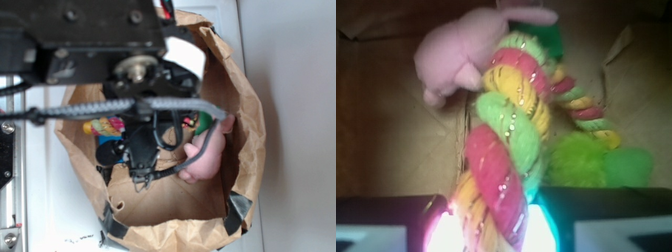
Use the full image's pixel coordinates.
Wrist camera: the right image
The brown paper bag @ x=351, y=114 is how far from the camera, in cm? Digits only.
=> 19.0
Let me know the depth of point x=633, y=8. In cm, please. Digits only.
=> 17.8
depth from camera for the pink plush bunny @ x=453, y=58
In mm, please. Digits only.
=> 147
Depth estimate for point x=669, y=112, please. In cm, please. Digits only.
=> 18.3
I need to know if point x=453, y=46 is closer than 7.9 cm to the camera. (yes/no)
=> No
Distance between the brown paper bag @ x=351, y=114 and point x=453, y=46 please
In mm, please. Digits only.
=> 113
